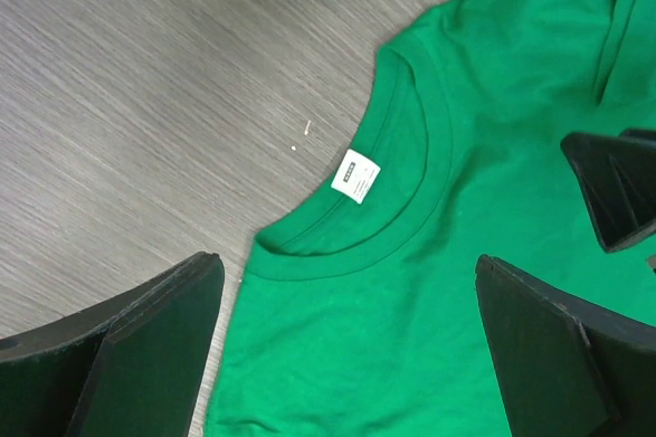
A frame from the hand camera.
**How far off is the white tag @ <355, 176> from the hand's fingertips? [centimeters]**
Estimated at 16.9 cm.

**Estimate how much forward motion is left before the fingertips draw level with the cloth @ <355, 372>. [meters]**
Something like 0.041 m.

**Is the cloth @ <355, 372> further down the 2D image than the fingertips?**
Yes.

